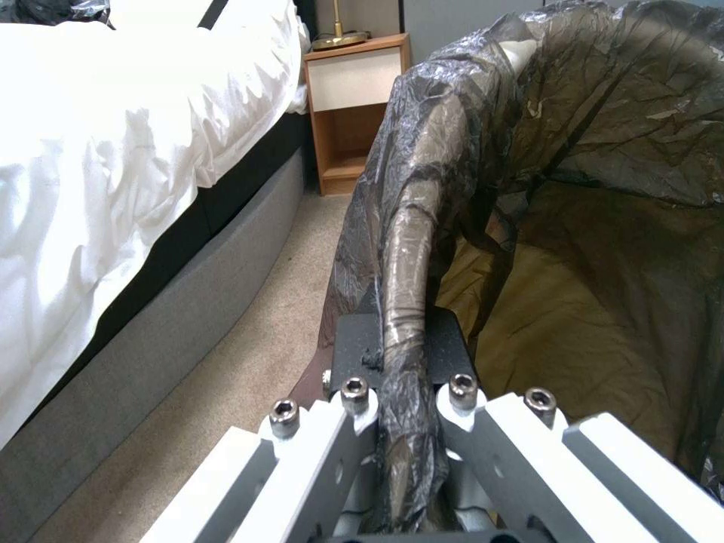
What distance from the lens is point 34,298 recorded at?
448 millimetres

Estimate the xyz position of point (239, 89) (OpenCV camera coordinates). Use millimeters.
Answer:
(-299, -342, 900)

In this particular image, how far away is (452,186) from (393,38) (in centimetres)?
129.7

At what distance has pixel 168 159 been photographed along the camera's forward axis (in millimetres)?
652

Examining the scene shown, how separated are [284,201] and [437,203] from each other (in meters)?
1.091

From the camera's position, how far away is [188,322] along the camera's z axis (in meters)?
0.803

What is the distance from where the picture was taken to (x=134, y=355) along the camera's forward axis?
69.3 cm

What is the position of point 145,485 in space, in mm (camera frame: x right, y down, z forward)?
(-361, 266, 610)

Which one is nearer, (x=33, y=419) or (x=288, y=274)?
(x=33, y=419)

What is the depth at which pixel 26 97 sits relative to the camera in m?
0.516

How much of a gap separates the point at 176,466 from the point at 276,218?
613 millimetres

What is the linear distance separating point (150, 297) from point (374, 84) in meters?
0.925

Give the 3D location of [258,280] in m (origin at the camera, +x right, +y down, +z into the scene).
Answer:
(-0.287, 0.012, 1.027)

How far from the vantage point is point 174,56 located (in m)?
0.769

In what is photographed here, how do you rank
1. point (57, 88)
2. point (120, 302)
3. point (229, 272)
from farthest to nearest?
point (229, 272) > point (120, 302) > point (57, 88)

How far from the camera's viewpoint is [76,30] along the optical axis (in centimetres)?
65.0

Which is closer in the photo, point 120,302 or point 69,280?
point 69,280

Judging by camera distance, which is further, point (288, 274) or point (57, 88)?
point (288, 274)

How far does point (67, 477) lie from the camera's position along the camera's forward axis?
1.962 feet

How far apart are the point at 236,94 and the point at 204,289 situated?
0.363 m

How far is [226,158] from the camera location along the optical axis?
85.6 centimetres

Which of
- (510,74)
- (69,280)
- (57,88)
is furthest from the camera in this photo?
(57,88)

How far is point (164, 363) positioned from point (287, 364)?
253 mm
